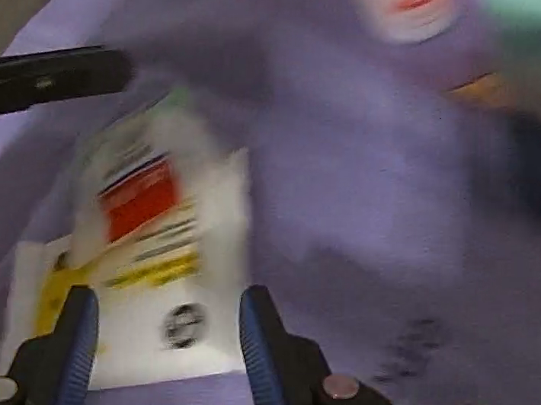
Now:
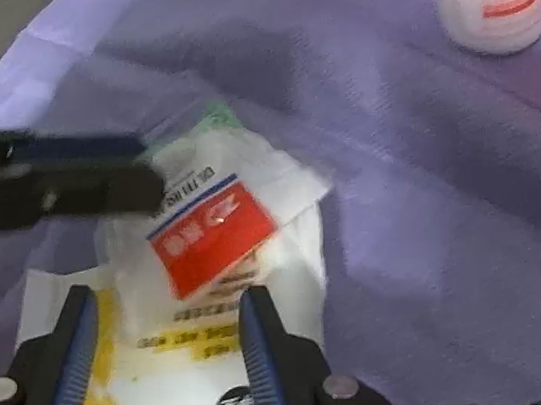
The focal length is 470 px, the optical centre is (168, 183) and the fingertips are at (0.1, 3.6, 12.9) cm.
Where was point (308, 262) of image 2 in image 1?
[239, 224]
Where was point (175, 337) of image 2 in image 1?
[132, 276]
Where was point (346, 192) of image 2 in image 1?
[270, 162]
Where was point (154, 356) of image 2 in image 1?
[115, 291]
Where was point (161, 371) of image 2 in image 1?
[120, 302]
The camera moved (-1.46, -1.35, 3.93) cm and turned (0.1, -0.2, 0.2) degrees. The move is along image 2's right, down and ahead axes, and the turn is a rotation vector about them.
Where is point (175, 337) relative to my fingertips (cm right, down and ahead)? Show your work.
In image 1: (132, 276)
Lens distortion: too large to triangulate
Estimated depth ~ 14.2 cm
Right of the camera ~ 0.2 cm
Down from the camera ~ 4.9 cm
From the fingertips = (right, down, depth) - fingertips = (0.2, 4.9, 14.2) - (0.1, 3.6, 12.9) = (0.1, 1.3, 1.3) cm
Is that point where the fingertips would close? maybe
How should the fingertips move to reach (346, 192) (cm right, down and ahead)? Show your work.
In image 1: (270, 162)
Lens distortion: too large to triangulate
Estimated depth ~ 14.4 cm
Right of the camera ~ 5.7 cm
Down from the camera ~ 0.3 cm
From the fingertips = (right, down, depth) - fingertips = (5.7, 0.3, 14.4) - (0.1, 3.6, 12.9) = (5.6, -3.3, 1.5) cm
Is that point where the fingertips would close? no
